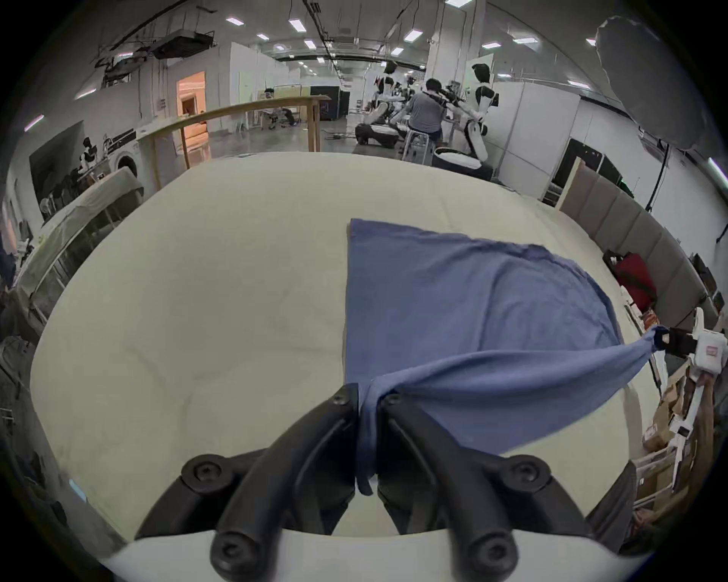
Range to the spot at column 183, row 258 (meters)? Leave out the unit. 0.284
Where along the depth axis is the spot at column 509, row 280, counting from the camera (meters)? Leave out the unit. 0.313
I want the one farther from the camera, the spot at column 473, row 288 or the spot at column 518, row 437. spot at column 473, row 288
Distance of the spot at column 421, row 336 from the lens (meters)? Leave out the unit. 0.234
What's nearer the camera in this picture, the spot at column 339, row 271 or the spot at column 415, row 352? spot at column 415, row 352
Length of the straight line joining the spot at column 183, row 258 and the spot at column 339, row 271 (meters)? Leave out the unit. 0.279
